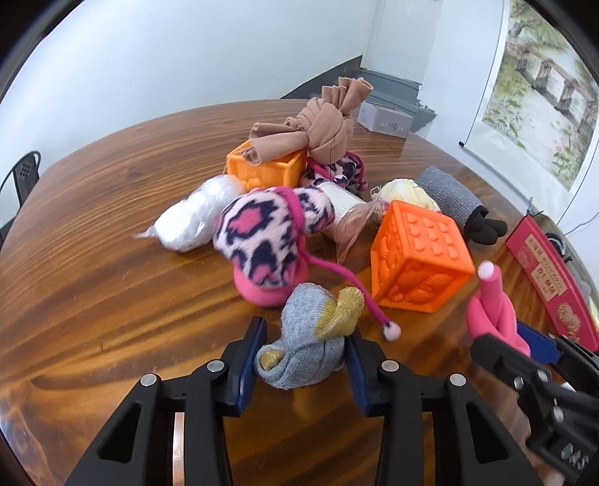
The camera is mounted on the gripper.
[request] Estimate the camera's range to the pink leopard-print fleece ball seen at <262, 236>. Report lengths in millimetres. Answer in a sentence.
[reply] The camera sees the pink leopard-print fleece ball seen at <262, 236> at a depth of 105 mm.
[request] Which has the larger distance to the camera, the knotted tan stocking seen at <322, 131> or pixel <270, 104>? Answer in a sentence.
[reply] Between the knotted tan stocking seen at <322, 131> and pixel <270, 104>, the more distant from the lens is pixel <270, 104>.
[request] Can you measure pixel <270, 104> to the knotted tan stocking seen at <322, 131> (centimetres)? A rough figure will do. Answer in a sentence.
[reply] A straight line from pixel <270, 104> to the knotted tan stocking seen at <322, 131> would be 49 cm long.
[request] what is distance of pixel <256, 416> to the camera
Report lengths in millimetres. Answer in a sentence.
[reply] The distance from the camera to pixel <256, 416> is 98 mm.
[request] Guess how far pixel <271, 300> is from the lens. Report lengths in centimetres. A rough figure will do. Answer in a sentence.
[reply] The depth of pixel <271, 300> is 13 cm.
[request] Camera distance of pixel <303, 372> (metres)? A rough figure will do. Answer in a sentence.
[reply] Pixel <303, 372> appears at a camera distance of 0.09 m.
